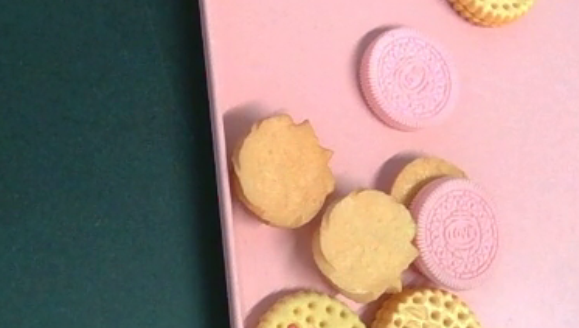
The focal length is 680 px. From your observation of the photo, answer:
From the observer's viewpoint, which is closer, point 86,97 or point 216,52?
point 86,97

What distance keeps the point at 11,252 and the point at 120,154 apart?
52 millimetres

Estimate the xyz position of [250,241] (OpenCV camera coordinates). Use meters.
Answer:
(-0.015, 0.029, 0.254)

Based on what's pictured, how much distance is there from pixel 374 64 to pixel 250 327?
0.384 feet

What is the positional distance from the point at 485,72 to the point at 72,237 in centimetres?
19.5

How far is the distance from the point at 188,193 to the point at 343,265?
63mm

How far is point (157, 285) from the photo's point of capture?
0.782 ft

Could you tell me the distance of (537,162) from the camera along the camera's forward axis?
0.320m

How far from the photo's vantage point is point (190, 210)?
9.81 inches

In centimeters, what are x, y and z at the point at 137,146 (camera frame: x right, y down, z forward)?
(-5.7, -0.6, 24.5)

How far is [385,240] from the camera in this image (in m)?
0.261

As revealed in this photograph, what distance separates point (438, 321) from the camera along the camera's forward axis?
26.7 cm

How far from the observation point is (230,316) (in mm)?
236

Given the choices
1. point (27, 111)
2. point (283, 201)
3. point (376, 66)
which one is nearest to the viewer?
point (27, 111)

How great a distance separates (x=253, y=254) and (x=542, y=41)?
0.176 metres

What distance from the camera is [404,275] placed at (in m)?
0.275

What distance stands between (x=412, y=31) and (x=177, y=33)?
100mm

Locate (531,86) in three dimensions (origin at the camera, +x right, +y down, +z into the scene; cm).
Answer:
(10.7, -3.5, 32.7)

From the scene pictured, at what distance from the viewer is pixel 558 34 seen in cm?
34.0

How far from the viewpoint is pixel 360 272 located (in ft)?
0.837

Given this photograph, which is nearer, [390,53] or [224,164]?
[224,164]

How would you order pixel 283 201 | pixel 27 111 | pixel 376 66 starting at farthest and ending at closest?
pixel 376 66, pixel 283 201, pixel 27 111

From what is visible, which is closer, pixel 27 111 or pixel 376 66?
pixel 27 111
